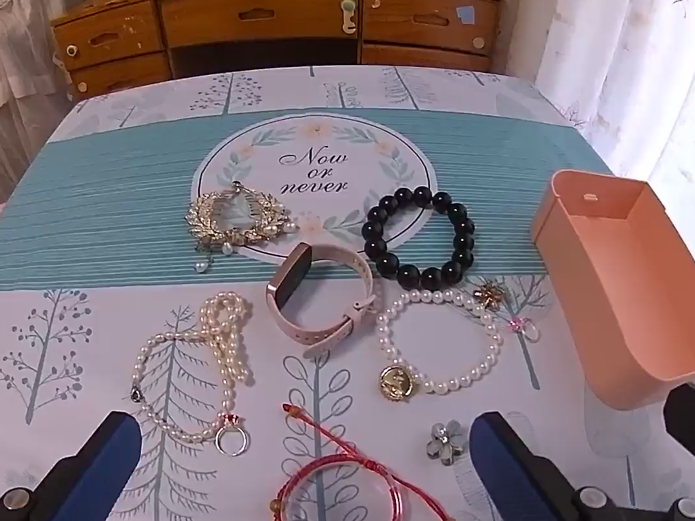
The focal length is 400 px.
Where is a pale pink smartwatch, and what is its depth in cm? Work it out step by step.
Position in the image: (296, 265)
Edge pixels: (285, 259), (354, 328)
Apparent span = √((354 - 285)² + (328 - 259)²) = 98 px
Physical span ≈ 5.9 cm
Distance = focal length × physical span / apparent span = 400 × 5.9 / 98 = 24.1 cm
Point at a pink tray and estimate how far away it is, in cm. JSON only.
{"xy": [641, 312], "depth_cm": 22.7}
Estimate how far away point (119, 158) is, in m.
0.360
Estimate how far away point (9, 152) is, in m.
0.974
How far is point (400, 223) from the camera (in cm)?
28.7
